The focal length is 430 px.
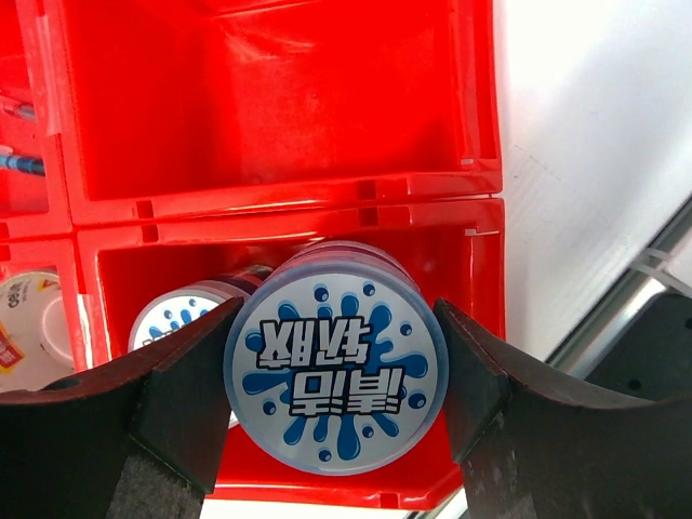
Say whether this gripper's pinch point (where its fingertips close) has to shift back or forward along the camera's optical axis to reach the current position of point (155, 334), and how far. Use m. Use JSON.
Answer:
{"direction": "forward", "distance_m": 0.030}

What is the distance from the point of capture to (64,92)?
0.166m

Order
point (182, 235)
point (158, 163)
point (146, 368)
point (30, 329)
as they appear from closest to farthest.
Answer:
point (146, 368) → point (182, 235) → point (158, 163) → point (30, 329)

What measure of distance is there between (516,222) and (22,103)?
11.71 inches

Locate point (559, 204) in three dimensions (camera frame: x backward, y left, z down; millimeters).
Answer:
(-216, -105, -26)

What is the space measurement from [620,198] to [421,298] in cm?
15.9

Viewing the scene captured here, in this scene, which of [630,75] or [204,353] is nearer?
[204,353]

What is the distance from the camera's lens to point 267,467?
0.097 metres

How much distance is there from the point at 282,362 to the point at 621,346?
0.611 feet

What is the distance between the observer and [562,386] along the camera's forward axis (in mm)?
75

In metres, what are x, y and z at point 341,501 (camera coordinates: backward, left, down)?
(-0.173, 0.006, 0.100)

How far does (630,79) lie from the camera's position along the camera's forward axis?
20.5 cm

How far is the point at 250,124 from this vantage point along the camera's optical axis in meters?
0.236

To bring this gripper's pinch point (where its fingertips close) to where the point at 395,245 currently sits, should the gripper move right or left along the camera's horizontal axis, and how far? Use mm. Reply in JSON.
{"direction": "right", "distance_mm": 27}

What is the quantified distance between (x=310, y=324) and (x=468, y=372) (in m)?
0.041

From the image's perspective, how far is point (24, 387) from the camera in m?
0.235

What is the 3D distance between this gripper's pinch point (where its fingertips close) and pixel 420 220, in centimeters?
4.4

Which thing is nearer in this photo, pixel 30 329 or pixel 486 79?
pixel 486 79

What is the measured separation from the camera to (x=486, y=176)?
0.172m

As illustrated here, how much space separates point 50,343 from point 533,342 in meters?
0.278

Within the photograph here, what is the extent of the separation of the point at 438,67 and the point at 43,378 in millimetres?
282

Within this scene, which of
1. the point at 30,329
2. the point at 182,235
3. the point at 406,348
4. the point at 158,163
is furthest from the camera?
the point at 30,329

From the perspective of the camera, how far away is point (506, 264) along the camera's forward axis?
8.80 inches

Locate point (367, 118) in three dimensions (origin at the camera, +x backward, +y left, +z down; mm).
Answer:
(-226, -6, -73)

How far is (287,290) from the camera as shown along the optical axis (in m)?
0.111

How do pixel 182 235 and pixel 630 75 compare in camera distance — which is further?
pixel 630 75

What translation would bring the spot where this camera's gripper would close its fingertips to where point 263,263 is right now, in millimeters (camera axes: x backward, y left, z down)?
(-86, 45, -15)
